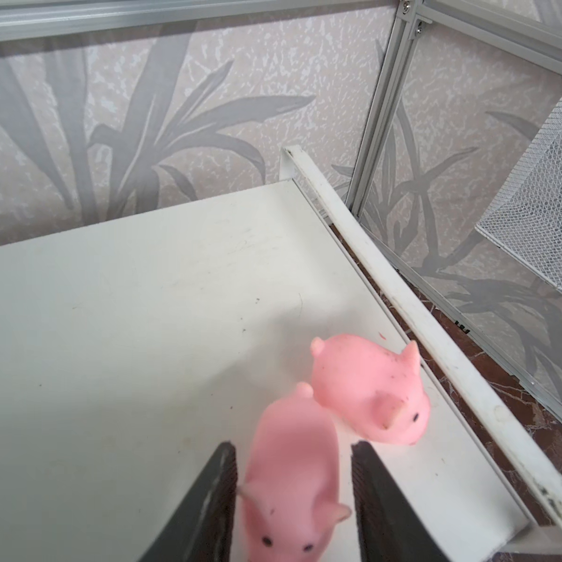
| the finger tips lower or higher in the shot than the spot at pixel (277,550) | higher |
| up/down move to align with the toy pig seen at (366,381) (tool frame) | up by 0.3 inches |
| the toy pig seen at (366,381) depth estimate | 4.4 inches |
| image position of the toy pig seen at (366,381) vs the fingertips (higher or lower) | higher |
